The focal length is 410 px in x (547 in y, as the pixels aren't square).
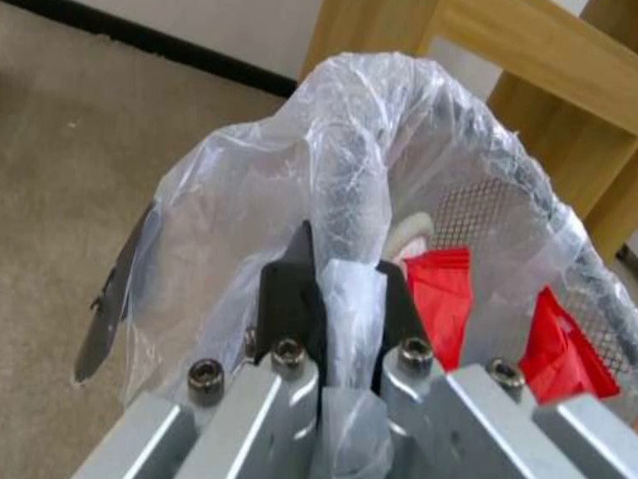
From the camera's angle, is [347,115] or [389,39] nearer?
[347,115]

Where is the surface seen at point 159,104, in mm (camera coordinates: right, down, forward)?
(-387, -246, 970)

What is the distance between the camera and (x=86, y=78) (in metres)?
0.910

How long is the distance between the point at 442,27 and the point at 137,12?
818 millimetres

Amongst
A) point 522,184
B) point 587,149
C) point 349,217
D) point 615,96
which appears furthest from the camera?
point 587,149

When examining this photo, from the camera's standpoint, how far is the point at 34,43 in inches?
35.96

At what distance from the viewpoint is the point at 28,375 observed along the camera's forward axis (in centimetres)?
47.5

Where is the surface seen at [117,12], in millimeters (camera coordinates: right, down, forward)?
(-527, -447, 1036)

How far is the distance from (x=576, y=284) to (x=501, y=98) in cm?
107.2

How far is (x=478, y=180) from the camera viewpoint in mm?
199

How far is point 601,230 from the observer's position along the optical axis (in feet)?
3.245

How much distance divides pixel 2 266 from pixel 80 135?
305mm

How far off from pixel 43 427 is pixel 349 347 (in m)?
0.502

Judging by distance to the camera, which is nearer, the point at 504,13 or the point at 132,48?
the point at 504,13

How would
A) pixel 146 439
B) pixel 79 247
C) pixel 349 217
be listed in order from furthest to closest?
1. pixel 79 247
2. pixel 349 217
3. pixel 146 439

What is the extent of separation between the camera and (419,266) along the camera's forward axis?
0.589 feet

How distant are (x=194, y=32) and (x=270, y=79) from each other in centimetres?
24.1

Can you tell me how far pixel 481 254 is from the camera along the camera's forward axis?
219 mm

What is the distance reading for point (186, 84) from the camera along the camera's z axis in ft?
3.537

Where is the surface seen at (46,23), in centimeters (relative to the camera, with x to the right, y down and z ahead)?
(-68.7, -41.0, 98.1)

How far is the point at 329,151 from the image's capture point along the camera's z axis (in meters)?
0.121

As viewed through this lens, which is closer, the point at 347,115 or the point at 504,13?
the point at 347,115

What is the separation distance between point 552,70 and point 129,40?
0.986m
